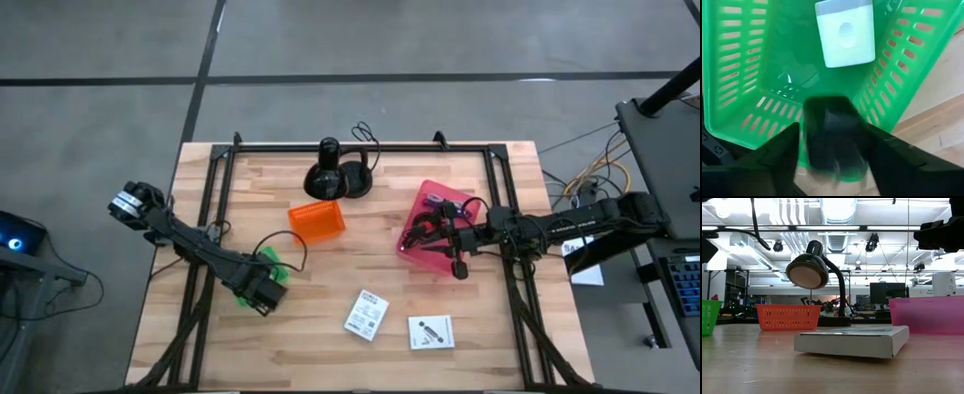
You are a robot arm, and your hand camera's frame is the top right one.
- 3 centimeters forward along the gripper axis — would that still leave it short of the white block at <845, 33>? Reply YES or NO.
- NO
